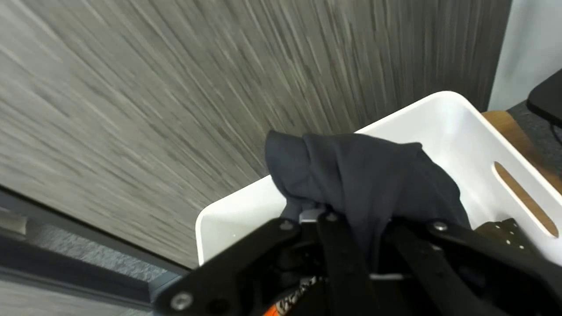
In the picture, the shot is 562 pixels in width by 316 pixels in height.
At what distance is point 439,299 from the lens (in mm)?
77

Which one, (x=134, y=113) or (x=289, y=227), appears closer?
(x=289, y=227)

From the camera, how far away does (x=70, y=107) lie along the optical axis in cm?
45.4

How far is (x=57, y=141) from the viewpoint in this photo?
0.489 metres

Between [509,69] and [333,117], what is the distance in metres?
0.419

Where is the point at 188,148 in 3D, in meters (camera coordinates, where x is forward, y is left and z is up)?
(0.600, 0.175, 0.021)

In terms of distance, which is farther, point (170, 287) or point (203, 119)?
point (203, 119)

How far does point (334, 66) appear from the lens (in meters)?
0.568

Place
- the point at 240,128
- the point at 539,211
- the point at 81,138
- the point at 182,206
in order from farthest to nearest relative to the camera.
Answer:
the point at 182,206 > the point at 240,128 > the point at 81,138 > the point at 539,211

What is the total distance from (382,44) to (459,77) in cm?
24.6

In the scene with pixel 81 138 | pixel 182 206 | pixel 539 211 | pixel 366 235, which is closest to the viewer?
pixel 366 235

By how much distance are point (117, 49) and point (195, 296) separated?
42.2 cm

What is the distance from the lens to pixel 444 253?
0.113 metres

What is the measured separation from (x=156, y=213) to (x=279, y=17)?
1.646ft

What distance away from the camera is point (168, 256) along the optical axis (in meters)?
0.895

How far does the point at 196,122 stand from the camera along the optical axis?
1.838 feet

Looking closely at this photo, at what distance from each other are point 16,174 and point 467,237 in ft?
2.039

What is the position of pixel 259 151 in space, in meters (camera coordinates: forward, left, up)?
(0.686, 0.048, 0.018)

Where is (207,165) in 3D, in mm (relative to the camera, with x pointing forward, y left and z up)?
(661, 153, -12)

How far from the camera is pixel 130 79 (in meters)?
0.454

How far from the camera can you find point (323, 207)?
0.137m

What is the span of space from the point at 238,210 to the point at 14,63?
1.085ft
